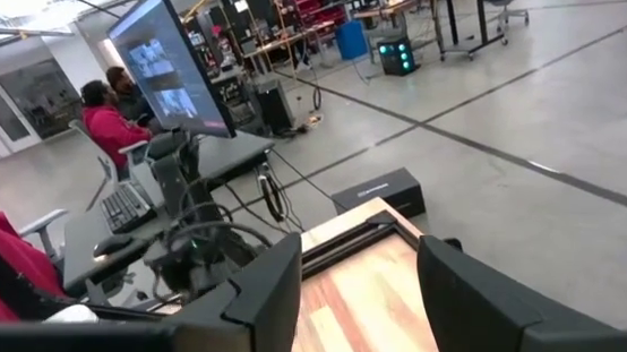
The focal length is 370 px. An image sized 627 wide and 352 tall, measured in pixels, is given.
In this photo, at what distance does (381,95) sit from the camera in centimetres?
460.7

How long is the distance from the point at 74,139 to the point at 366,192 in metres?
4.731

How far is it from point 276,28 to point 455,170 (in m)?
3.886

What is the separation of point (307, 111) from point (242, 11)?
1.751 meters

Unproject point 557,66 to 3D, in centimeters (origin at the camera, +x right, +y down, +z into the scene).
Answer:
(249.4, -112.2, 367.7)

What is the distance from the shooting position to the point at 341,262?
85.7 cm

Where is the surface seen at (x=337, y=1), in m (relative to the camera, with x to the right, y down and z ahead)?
(0.373, -2.635, 5.605)

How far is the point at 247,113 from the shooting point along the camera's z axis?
451.7cm

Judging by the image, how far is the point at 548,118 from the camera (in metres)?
2.880

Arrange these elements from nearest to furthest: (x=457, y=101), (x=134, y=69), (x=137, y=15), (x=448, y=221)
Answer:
(x=137, y=15) < (x=134, y=69) < (x=448, y=221) < (x=457, y=101)

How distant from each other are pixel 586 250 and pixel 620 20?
3993 mm

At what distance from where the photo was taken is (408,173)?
7.967 feet

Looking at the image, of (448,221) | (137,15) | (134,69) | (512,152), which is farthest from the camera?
(512,152)

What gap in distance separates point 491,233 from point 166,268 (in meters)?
1.960

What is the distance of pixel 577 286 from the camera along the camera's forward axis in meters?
1.559

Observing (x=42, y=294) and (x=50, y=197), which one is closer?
(x=42, y=294)

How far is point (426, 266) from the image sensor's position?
0.094 m

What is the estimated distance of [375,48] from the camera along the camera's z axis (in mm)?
5400

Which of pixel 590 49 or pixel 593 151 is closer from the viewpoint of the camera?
pixel 593 151

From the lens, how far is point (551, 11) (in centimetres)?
518.4

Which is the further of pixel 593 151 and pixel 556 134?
pixel 556 134

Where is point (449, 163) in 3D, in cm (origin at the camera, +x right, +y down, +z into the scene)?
(104.7, -9.5, 278.4)

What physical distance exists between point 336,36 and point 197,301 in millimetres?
6349
